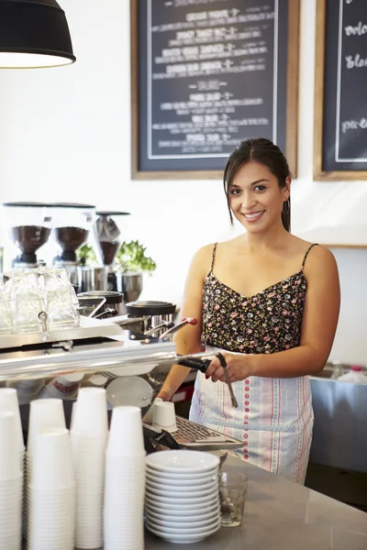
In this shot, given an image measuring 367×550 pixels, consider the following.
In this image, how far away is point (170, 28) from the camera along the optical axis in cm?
369

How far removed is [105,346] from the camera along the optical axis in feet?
5.24

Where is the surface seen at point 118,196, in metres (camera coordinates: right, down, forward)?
(-0.33, -0.40, 3.96)

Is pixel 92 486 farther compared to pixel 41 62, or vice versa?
pixel 41 62

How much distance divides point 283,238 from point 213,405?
557mm

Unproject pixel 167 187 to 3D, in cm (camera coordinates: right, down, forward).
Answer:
(-8, -43, 382)

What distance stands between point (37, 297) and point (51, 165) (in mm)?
2561

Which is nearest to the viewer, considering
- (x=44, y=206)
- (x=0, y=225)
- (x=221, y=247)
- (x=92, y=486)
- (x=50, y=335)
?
(x=92, y=486)

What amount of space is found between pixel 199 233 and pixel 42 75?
1249 mm

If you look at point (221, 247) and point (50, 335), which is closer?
point (50, 335)

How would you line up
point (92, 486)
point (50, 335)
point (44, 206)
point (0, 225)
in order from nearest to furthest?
1. point (92, 486)
2. point (50, 335)
3. point (44, 206)
4. point (0, 225)

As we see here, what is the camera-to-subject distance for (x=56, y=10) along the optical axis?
83.0 inches

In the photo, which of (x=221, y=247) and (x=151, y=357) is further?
(x=221, y=247)

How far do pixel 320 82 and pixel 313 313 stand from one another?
142 centimetres

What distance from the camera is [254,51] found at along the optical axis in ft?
11.4

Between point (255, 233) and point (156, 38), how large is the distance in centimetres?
172

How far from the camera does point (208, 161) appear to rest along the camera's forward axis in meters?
3.68

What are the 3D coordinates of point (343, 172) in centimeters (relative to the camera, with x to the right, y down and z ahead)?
(69, -44, 333)

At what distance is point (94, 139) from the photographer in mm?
3994

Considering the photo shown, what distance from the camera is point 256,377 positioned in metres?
2.25

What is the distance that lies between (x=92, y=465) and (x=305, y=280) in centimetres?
114

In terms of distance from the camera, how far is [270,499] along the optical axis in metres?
1.64

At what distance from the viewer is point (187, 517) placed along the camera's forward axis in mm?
1395
